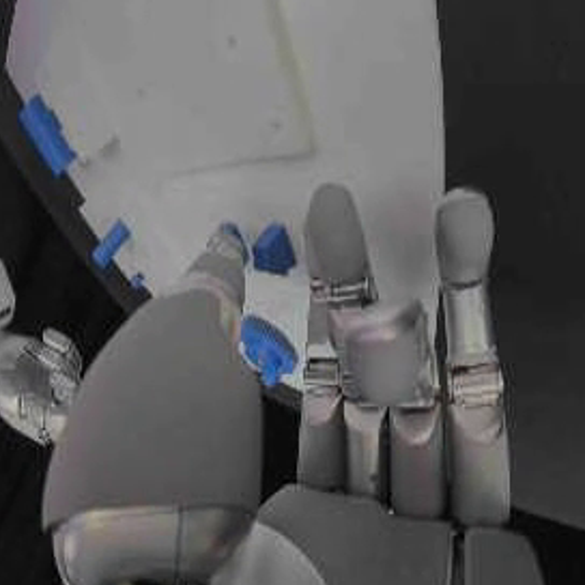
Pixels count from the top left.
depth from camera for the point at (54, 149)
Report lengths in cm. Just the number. 19.4
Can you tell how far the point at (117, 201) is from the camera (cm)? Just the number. 23.5
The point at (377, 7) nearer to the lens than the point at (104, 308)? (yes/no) Yes
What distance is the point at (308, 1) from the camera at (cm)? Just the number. 7.5
